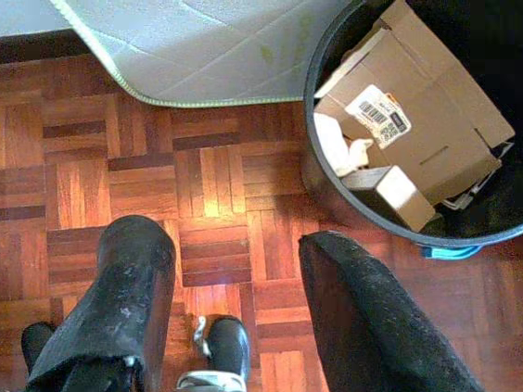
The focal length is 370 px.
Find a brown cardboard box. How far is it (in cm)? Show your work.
Location: (438, 132)
Edges: (354, 50), (480, 178)
Apparent size = √((480 - 354)² + (178 - 50)²) = 180 px
Physical size ≈ 20.1 cm
Depth = focal length · physical size / apparent size = 370 · 20.1 / 180 = 41.3 cm
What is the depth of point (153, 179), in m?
0.663
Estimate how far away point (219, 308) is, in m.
0.645
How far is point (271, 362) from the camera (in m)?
0.629
